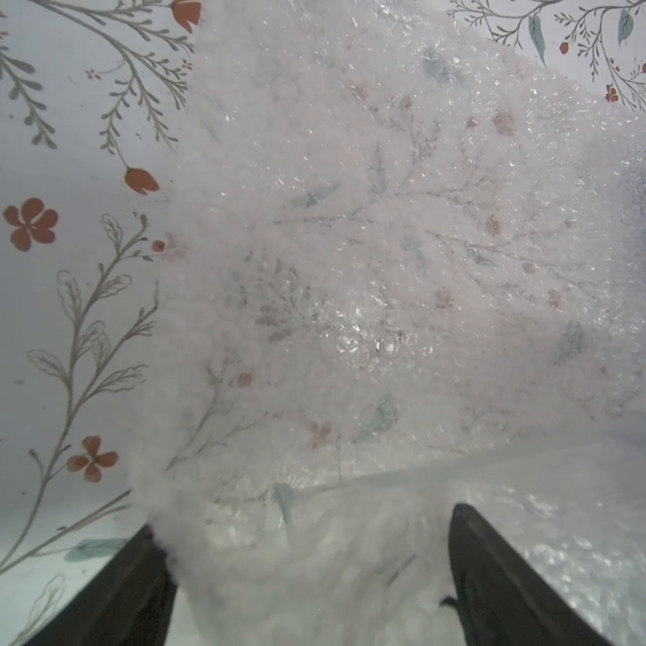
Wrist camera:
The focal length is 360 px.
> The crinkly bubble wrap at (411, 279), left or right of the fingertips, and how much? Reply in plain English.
Roughly 39 millimeters to the right for the crinkly bubble wrap at (411, 279).
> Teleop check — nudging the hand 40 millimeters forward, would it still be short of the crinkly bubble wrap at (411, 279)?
Yes
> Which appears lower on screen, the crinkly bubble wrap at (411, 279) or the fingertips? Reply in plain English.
The fingertips are lower in the photo.
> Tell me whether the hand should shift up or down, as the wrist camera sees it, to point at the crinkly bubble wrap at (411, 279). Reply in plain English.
Looks like up.
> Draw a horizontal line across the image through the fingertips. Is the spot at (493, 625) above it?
No.
